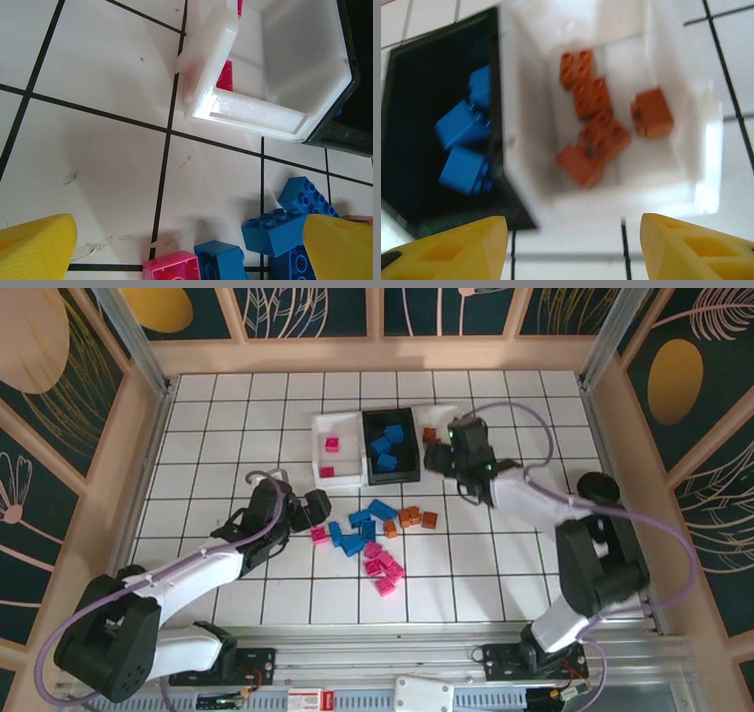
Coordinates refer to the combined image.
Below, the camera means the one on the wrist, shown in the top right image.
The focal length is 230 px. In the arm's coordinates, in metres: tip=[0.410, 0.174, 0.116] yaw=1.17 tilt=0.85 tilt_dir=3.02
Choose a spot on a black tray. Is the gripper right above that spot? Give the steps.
Black tray: at (416, 75)
Spot straight below the gripper: (611, 225)
Offset right in the image ≈ -0.167 m
Offset up in the image ≈ 0.138 m
Image right, in the arm's axes = (cos(yaw), sin(yaw)) = (cos(1.17), sin(1.17)) = (0.390, 0.921)
Image up, in the arm's axes = (-sin(yaw), cos(yaw)) = (-0.921, 0.390)
Move = offset right × image right + offset up × image up = -0.167 × (0.390, 0.921) + 0.138 × (-0.921, 0.390) = (-0.192, -0.100) m
Goal = tip + move = (0.410, 0.174) + (-0.192, -0.100) = (0.218, 0.074) m
Length of the move = √((-0.192)² + (-0.100)²) = 0.216 m
Lined up (within 0.02 m)? 0.216 ≥ 0.02, so no
